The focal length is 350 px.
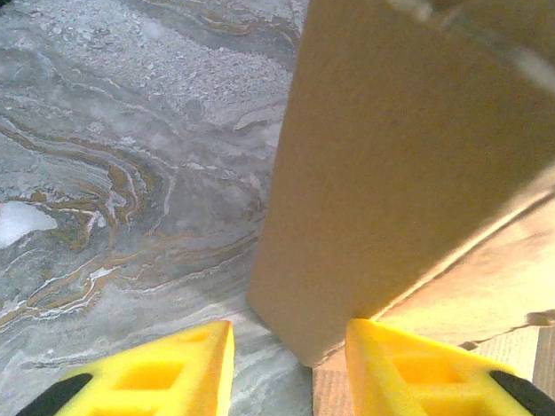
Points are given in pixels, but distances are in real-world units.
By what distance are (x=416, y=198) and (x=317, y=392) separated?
12.7 centimetres

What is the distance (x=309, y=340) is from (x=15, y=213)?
126mm

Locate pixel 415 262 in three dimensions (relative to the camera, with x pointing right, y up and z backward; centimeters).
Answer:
(2.7, -1.1, -6.8)

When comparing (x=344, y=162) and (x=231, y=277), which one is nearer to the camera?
(x=344, y=162)

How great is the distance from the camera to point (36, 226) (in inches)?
5.51

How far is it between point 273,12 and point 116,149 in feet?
0.51

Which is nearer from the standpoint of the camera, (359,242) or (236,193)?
(359,242)

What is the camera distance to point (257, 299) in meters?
0.15

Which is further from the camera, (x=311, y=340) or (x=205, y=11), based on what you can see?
(x=205, y=11)

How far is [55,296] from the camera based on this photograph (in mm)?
134

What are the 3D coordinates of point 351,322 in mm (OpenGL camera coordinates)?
(18, -29, -86)

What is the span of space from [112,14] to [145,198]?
0.11 m

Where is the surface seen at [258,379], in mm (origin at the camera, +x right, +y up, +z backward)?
(-8, -75, -151)

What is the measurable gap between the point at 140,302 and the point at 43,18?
5.91 inches

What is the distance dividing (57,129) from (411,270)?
16.1 centimetres

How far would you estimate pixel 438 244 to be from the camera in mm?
62

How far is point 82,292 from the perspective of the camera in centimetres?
13.8

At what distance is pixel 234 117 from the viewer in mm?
198

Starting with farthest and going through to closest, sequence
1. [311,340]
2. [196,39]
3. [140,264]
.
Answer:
[196,39]
[140,264]
[311,340]

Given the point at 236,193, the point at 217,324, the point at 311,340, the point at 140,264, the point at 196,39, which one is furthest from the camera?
the point at 196,39

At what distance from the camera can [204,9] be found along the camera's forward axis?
0.22m

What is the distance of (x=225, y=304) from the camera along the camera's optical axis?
158 mm

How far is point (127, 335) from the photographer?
13.8cm
